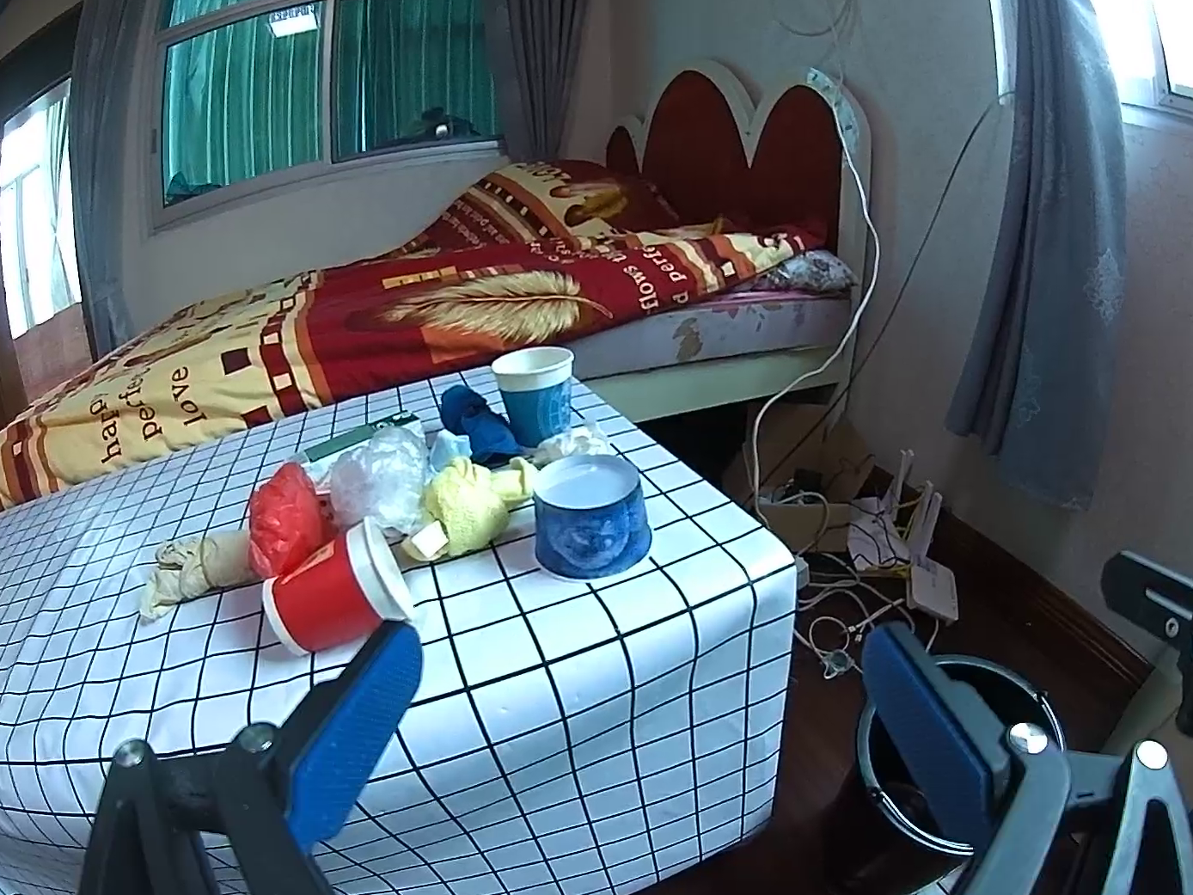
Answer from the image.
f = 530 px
Query: Would the red plastic bag seen at x=287, y=527 be in the half of this photo touching the neighbouring image if the neighbour went on the left?
Result: yes
Query: Which would a tape measure from the camera show a smaller reading for, the blue paper cup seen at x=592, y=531 or the blue rag?
Result: the blue paper cup
Query: Suppose a laser rangefinder on the camera measures both. Which reflection returns sooner, the blue paper cup or the blue rag?
Result: the blue paper cup
